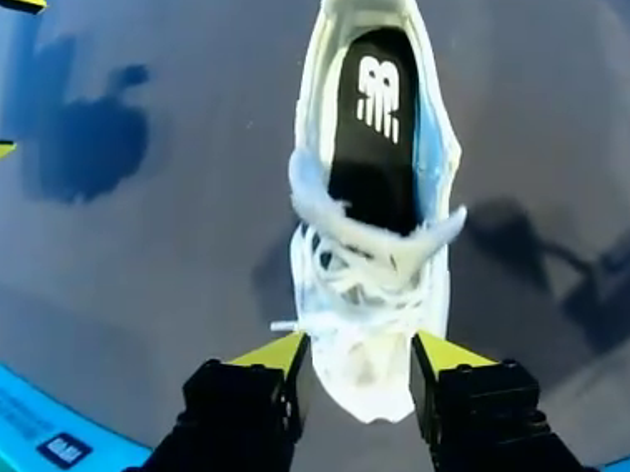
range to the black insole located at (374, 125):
0.212 meters.
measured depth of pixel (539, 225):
0.237 meters.
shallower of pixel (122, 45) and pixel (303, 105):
Pixel (303, 105).
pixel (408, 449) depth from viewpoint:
0.262 meters.
